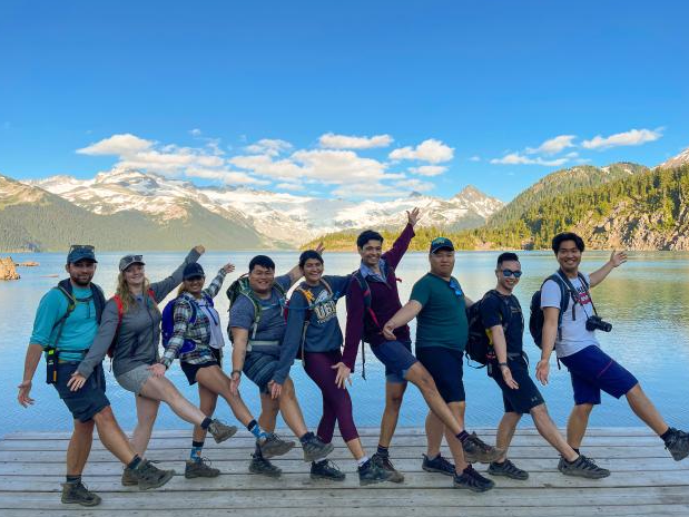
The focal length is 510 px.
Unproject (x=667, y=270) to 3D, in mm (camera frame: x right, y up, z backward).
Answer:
(42883, -1565, -67778)

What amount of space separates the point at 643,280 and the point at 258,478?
56.4 meters

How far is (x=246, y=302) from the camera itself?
20.4 feet

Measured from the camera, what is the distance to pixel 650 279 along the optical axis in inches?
2118

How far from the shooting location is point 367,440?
296 inches

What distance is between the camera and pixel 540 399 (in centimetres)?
610

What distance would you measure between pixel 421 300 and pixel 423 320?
1.00 ft

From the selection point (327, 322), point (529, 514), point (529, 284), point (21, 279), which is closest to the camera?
point (529, 514)

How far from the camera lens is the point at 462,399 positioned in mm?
6054

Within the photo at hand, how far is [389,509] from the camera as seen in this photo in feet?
17.8

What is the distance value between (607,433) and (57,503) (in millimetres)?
7500

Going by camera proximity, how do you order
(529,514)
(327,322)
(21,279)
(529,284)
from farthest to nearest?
(21,279), (529,284), (327,322), (529,514)

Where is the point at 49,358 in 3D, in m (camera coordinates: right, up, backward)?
(-3.17, -1.07, -5.47)

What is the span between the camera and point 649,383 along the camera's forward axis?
1711 cm

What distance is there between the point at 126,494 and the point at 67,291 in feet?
7.90

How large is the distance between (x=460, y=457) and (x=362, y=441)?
78.9 inches

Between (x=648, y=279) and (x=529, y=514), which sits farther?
(x=648, y=279)

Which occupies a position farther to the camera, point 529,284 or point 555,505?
point 529,284

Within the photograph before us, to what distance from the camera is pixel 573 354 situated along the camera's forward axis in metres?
6.41

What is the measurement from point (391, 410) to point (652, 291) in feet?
144

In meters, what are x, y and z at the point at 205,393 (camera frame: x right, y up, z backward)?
(-1.79, -1.74, -6.56)

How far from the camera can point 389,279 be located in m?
6.45
